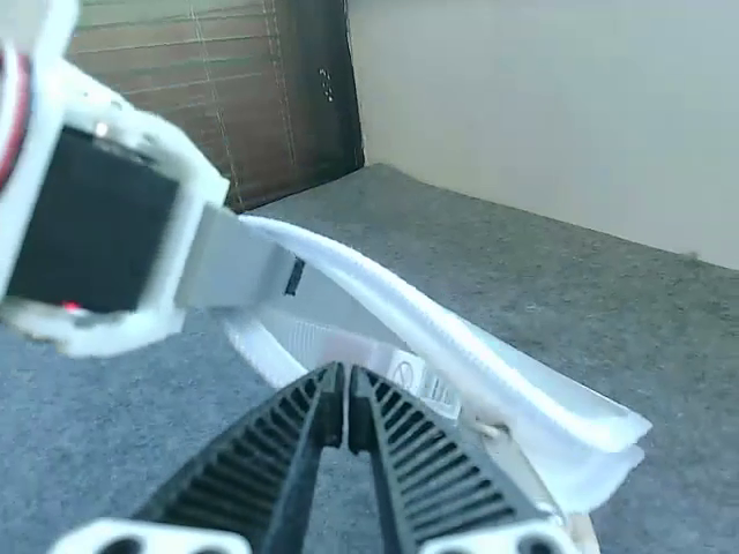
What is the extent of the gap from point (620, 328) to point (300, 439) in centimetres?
33.1

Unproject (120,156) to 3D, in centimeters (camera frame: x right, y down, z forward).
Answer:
(-5.1, -2.4, 10.2)

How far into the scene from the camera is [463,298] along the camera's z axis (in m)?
0.433

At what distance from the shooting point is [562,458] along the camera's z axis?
0.153m

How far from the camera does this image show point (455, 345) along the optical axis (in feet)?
0.487

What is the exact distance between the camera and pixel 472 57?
0.543 metres

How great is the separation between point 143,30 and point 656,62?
52.8 centimetres

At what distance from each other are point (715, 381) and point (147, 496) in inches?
13.61

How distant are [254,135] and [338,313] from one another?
57.8 centimetres

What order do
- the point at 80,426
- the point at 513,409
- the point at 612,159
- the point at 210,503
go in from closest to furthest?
the point at 210,503, the point at 513,409, the point at 80,426, the point at 612,159

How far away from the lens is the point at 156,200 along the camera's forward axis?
110 mm

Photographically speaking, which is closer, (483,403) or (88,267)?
(88,267)

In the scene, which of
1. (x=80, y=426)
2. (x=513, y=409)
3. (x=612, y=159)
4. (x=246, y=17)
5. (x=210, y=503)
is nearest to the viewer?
(x=210, y=503)

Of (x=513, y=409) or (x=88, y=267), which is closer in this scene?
(x=88, y=267)

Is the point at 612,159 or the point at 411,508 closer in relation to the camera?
the point at 411,508

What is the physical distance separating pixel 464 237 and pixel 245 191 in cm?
33.1

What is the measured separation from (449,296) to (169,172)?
1.124ft

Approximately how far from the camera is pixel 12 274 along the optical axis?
0.309 ft

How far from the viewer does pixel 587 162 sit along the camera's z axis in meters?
0.489

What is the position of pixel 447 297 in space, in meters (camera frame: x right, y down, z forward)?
(0.054, 0.016, 0.437)

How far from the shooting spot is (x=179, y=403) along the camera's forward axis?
364 mm

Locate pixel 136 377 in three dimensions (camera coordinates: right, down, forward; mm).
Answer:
(-186, 76, 395)

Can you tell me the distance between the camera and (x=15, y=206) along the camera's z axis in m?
0.089
